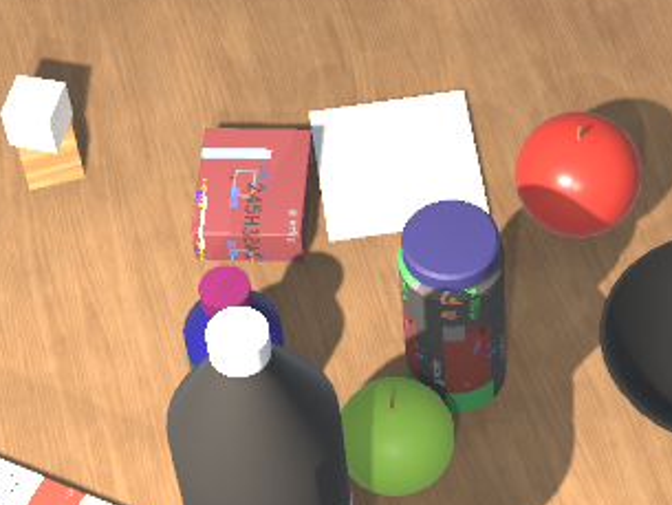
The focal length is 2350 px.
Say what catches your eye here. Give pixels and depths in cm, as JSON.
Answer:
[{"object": "box", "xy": [254, 195], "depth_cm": 151.4}, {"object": "jar", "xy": [454, 303], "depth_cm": 133.9}]

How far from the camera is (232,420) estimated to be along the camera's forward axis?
1134mm

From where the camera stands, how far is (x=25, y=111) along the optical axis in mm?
1514

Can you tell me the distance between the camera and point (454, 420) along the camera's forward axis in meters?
1.44

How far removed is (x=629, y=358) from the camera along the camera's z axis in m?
1.44

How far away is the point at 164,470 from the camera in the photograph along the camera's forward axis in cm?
143.4
